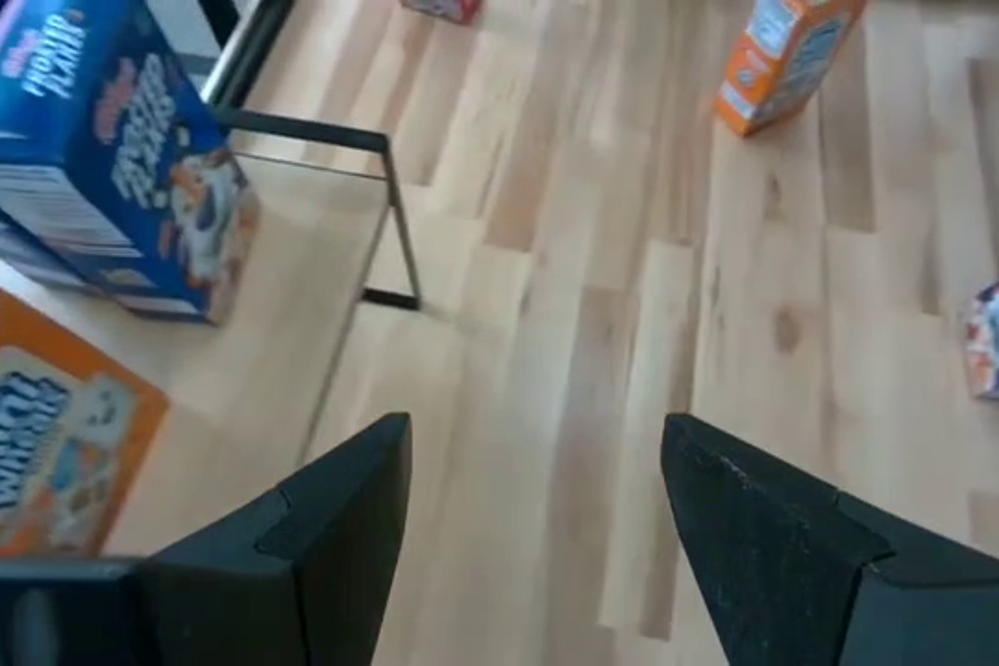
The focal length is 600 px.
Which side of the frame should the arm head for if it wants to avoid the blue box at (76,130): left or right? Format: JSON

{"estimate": "right"}

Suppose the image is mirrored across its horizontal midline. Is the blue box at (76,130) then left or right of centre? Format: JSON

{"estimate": "left"}

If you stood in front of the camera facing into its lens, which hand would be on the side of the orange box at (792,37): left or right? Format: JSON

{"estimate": "left"}

